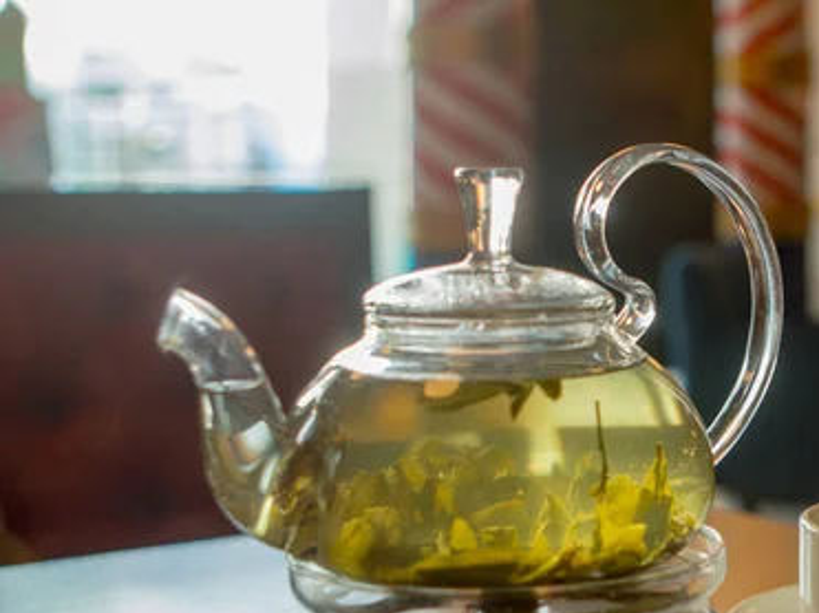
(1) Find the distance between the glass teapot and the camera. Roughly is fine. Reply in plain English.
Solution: Close to 75cm.
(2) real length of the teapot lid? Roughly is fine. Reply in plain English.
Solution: Roughly 8cm.
